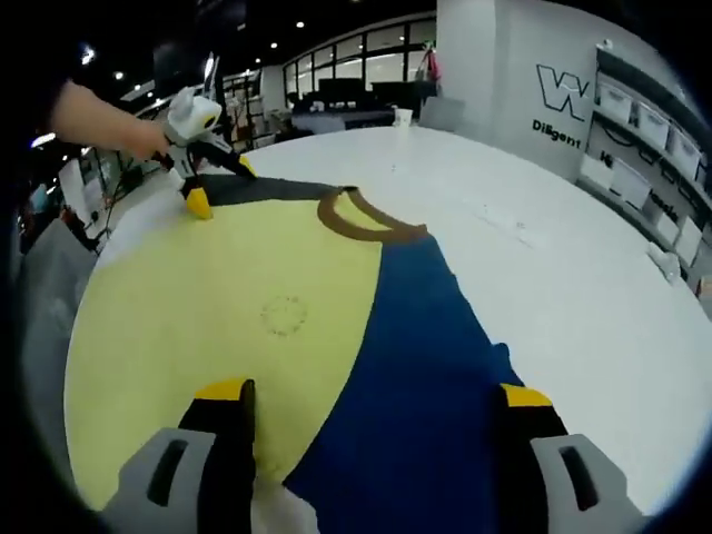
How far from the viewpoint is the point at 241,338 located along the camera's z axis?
0.442 ft

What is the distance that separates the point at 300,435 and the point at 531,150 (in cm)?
261.3

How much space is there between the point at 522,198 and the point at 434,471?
1.329ft

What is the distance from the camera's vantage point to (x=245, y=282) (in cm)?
17.3

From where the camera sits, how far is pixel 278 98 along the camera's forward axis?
4431mm

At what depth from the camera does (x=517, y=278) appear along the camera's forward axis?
181 mm

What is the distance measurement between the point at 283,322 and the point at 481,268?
0.164 metres

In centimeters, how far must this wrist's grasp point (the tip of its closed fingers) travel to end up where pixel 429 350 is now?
2.8

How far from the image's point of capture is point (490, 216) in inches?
10.32

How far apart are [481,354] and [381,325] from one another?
2.59 inches

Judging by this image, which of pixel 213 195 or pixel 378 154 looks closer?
pixel 213 195

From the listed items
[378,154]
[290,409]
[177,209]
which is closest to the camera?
[290,409]

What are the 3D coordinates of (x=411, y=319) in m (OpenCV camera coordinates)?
(0.027, 0.026, 0.148)

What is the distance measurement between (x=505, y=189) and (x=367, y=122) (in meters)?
2.091

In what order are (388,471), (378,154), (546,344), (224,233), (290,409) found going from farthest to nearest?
1. (378,154)
2. (224,233)
3. (546,344)
4. (290,409)
5. (388,471)

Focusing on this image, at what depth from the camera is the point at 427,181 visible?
13.25 inches

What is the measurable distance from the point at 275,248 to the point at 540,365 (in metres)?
0.235

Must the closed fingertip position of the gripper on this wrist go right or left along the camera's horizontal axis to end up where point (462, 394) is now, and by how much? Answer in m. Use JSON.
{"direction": "right", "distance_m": 0.039}

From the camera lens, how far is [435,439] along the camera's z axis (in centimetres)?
9.2

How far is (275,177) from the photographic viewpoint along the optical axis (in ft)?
1.185

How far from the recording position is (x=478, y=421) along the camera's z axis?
0.311 ft

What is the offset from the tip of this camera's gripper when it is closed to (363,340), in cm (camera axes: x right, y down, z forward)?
(-1.5, -1.9, 0.9)

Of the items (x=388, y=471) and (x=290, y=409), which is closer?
(x=388, y=471)

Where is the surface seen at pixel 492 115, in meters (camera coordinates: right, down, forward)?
(1.175, -1.563, 1.617)

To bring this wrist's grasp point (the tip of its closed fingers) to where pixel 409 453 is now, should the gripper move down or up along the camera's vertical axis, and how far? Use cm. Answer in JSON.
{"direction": "down", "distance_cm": 2.7}

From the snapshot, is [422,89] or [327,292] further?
[422,89]

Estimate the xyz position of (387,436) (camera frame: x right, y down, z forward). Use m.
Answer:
(0.009, 0.076, 0.095)
